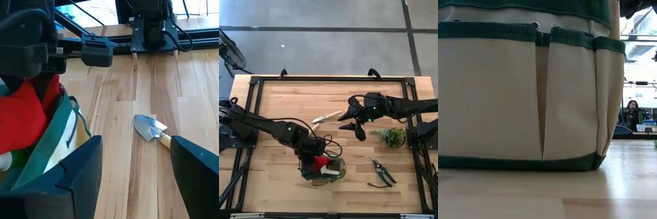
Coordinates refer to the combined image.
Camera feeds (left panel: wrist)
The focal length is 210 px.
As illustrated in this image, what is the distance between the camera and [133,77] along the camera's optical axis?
0.515 metres

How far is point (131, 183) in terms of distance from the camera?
0.336 m

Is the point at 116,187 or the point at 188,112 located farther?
the point at 188,112

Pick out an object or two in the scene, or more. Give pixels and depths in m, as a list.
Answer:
- red knit glove [11,120]: 0.221 m

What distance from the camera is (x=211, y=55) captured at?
517mm

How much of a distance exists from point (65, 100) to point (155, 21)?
353mm

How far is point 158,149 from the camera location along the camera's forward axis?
36.8 cm

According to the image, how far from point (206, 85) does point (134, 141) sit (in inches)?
8.15

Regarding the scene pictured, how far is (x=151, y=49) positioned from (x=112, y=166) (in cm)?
33.2

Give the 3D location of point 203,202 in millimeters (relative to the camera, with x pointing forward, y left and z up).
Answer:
(72, -33, -32)

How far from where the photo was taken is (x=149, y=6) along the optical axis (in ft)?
1.553

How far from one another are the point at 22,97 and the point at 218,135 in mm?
319

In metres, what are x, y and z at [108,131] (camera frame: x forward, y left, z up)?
(0.415, 0.001, -0.043)

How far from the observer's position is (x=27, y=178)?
230 mm

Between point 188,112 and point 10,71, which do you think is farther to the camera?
point 188,112

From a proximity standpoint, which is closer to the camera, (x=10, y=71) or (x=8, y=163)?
(x=10, y=71)

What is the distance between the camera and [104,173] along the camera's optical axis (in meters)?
0.358

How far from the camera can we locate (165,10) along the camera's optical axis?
19.17 inches
